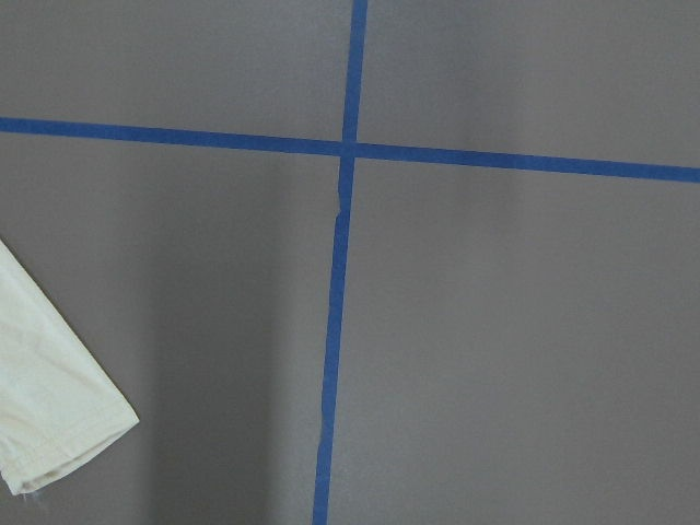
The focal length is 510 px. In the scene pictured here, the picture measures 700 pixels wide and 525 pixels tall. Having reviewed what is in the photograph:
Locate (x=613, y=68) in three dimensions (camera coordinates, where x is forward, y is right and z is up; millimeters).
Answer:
(343, 178, 131)

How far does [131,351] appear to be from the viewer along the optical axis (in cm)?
35.0

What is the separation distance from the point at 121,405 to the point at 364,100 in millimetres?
268

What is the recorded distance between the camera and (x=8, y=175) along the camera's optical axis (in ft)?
1.138

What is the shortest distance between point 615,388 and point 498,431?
86 mm

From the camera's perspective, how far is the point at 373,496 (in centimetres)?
35.2

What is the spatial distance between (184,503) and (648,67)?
43.8cm

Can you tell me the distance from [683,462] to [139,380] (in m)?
0.382

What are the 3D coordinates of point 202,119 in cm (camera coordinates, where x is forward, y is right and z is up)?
(34.5, -10.1, 9.6)

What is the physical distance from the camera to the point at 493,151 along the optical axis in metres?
0.345

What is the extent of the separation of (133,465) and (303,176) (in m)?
0.233

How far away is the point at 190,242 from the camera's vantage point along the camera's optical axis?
34.8 centimetres

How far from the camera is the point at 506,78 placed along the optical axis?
1.127ft

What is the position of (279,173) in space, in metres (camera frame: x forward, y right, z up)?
(0.346, -0.049, 0.060)

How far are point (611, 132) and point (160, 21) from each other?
0.317m

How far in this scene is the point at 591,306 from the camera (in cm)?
34.8

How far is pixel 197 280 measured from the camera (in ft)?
1.143

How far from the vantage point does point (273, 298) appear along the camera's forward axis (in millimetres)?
348
